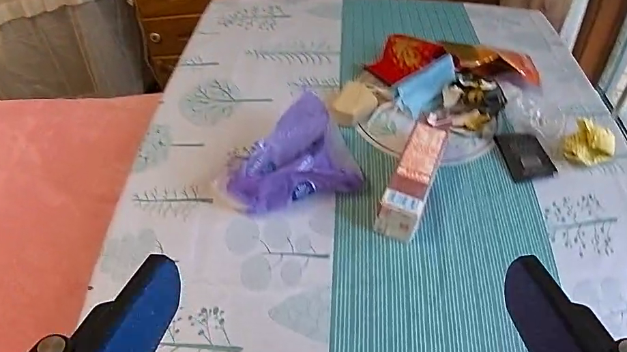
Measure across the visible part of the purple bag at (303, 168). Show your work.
True span ≈ 12.1 cm
Opposite edges: (260, 213), (338, 132)
Span in pixels = √((338 - 260)² + (213 - 132)²) = 112 px
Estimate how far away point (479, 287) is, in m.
0.364
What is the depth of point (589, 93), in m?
0.569
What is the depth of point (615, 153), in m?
0.481
